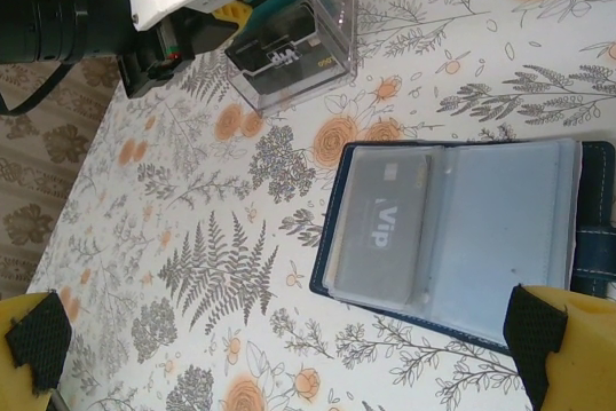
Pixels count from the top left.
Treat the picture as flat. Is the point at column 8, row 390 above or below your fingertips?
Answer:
below
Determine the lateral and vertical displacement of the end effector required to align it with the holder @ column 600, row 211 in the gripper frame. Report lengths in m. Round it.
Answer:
right 0.14, down 0.04
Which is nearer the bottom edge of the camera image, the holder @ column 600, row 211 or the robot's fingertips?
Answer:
the robot's fingertips
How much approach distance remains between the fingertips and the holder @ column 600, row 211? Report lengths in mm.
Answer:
90
